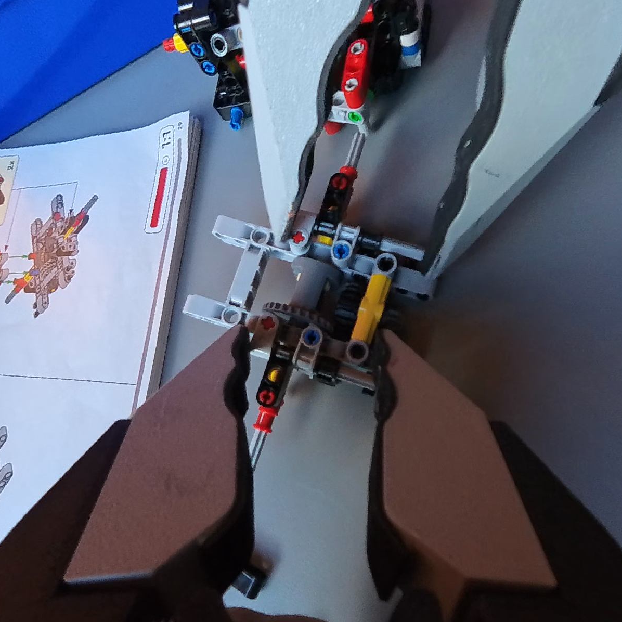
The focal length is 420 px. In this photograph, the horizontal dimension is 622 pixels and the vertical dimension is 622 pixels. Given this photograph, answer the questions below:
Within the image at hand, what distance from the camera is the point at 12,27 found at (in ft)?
0.737

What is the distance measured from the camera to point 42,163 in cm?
25.0

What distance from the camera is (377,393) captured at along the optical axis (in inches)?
4.31

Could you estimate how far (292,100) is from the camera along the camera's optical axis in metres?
0.115

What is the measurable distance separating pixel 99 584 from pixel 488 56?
0.136 metres

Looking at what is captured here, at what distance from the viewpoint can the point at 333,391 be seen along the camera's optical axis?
15.9cm

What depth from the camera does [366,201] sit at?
0.600ft

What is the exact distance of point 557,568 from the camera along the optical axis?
0.192 ft

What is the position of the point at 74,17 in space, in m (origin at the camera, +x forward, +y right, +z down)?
(0.229, -0.115, -0.138)

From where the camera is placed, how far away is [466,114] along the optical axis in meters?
0.182

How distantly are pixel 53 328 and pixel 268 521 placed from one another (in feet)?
0.472

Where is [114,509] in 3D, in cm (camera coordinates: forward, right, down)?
(6.8, -3.4, 3.5)

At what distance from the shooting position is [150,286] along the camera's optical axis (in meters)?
0.199

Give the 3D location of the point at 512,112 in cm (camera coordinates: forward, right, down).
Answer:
(10.8, 4.8, -4.5)
